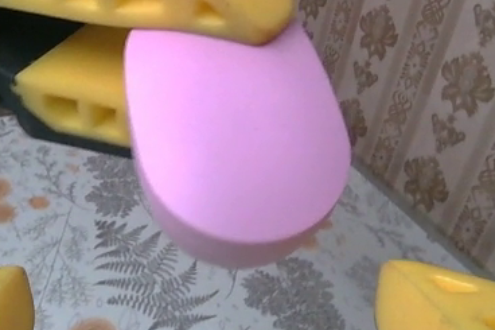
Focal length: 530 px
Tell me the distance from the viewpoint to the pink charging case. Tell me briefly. The pink charging case sits about 94 mm away.
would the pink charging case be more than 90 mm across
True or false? false
